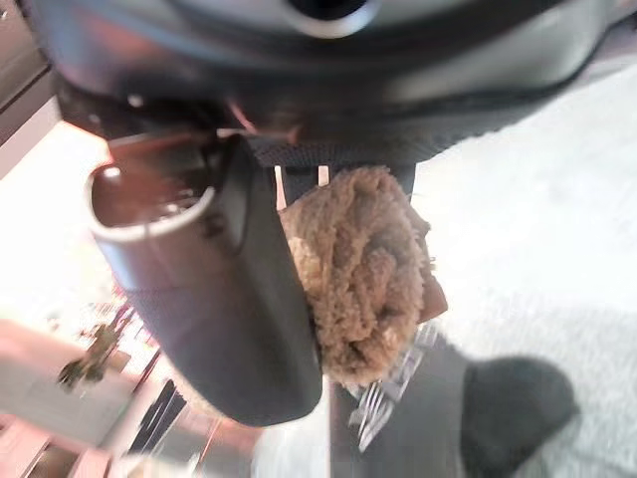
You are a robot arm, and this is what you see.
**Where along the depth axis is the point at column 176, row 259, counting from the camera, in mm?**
around 54 millimetres

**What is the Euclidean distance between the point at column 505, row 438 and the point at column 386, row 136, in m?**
around 0.15 metres

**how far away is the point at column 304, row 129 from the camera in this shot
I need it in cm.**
around 6 centimetres

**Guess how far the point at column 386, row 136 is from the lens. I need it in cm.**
around 6 centimetres

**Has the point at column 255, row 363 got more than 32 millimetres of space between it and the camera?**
yes

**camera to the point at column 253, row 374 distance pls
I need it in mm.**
around 74 millimetres

